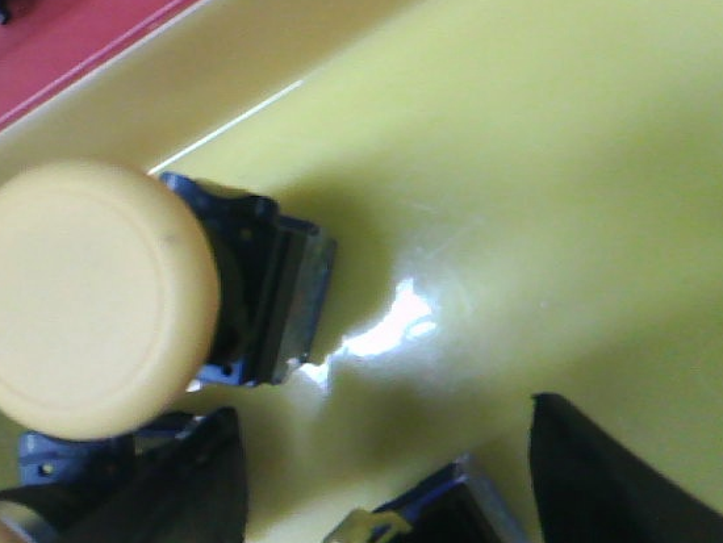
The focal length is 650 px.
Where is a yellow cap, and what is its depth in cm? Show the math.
Pixel: (91, 276)
Endpoints: (92, 162), (92, 438)
Size in pixels = 438 - 162 = 276 px
True size: about 3.8 cm
Distance from the camera = focal length * true size / size in pixels = 650 * 3.8 / 276 = 8.9 cm
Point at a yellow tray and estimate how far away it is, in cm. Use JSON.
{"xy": [550, 166], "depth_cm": 15.3}
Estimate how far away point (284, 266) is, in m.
0.13
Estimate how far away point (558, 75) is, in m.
0.15
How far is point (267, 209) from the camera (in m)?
0.12
